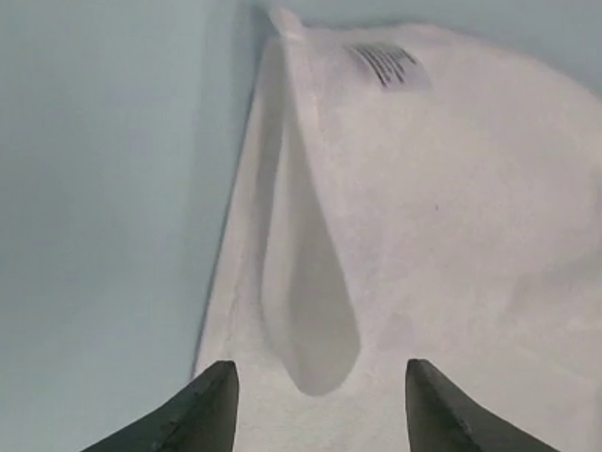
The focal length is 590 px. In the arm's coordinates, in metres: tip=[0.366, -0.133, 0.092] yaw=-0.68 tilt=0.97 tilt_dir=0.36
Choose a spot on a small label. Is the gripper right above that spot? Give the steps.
Small label: pixel (389, 63)
Going straight down, the gripper lands at: (187, 337)
Gap right in the picture ≈ 0.083 m
Gap up in the picture ≈ 0.109 m
Picture right, in the arm's axes = (cos(yaw), sin(yaw)) = (cos(-0.68), sin(-0.68)) = (0.778, -0.629)
Picture up, in the arm's axes = (-sin(yaw), cos(yaw)) = (0.629, 0.778)
Move = gap right × picture right + gap up × picture up = 0.083 × (0.778, -0.629) + 0.109 × (0.629, 0.778) = (0.133, 0.033) m
Target = tip + move = (0.366, -0.133) + (0.133, 0.033) = (0.499, -0.100) m
Distance to move = √(0.133² + 0.033²) = 0.137 m
Lined up (within 0.02 m)? 0.137 ≥ 0.02, so no
